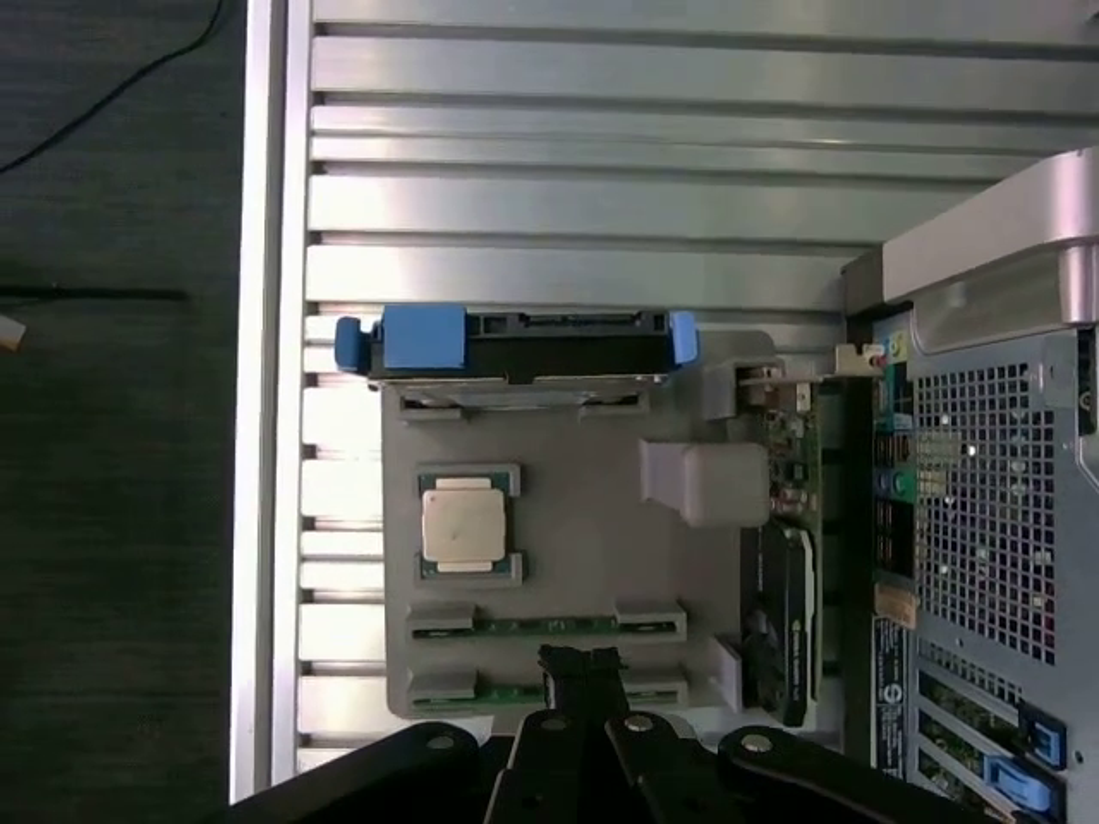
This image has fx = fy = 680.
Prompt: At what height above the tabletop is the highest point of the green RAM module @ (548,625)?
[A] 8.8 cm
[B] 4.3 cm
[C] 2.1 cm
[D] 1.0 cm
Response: [C]

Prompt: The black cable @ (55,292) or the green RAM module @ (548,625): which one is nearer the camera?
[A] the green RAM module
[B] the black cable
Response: [A]

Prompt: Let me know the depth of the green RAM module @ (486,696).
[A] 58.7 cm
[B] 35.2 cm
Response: [B]

